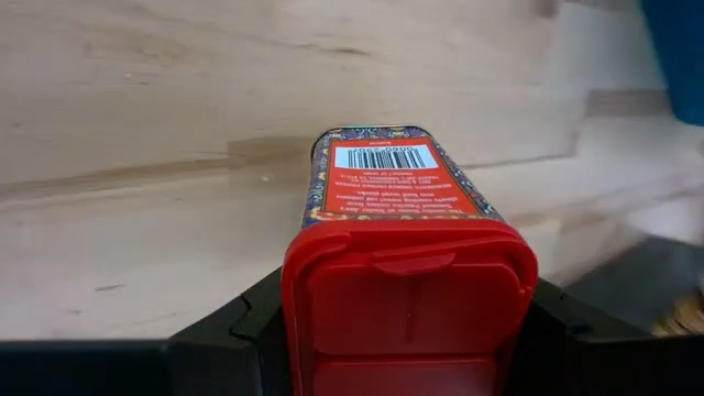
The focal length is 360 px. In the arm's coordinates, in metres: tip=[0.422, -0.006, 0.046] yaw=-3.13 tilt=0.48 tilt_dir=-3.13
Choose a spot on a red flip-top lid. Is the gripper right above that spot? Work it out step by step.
Red flip-top lid: pixel (407, 290)
Where the gripper would land: (317, 204)
Gap right in the image ≈ -0.020 m (measured parallel to the ground, though from here the point appears right of the landing spot)
Gap up in the image ≈ 0.018 m (measured parallel to the ground, though from here the point appears below the landing spot)
Image right, in the arm's axes = (cos(yaw), sin(yaw)) = (cos(-3.13), sin(-3.13)) = (-1.000, -0.012)
Image up, in the arm's axes = (-sin(yaw), cos(yaw)) = (0.012, -1.000)
Move = gap right · image right + gap up · image up = -0.020 · (-1.000, -0.012) + 0.018 · (0.012, -1.000) = (0.020, -0.018) m
New position = tip + move = (0.422, -0.006) + (0.020, -0.018) = (0.442, -0.024) m
Distance to move = √(0.020² + (-0.018)²) = 0.027 m
Lined up (within 0.02 m)? 0.027 ≥ 0.02, so no
